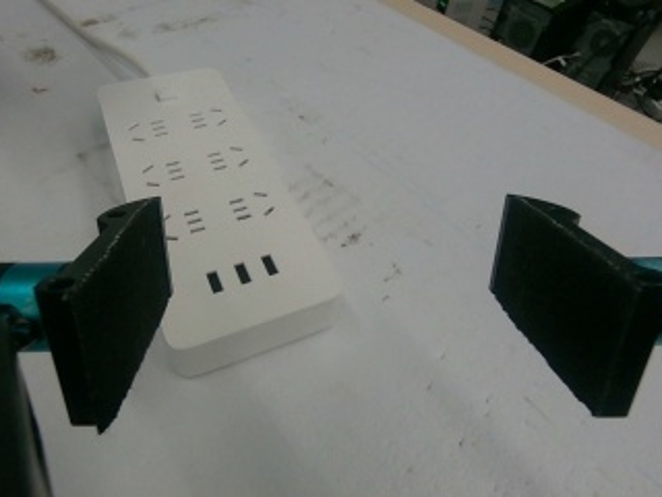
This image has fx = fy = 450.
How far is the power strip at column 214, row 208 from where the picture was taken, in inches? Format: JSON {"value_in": 9}
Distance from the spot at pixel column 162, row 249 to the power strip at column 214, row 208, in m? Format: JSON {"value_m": 0.13}
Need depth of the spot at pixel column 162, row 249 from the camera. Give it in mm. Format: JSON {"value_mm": 114}
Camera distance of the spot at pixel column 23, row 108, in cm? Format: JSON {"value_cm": 32}
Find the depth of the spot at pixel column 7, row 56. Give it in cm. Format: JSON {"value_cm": 36}
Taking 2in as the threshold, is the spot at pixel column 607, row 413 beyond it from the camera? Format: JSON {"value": true}
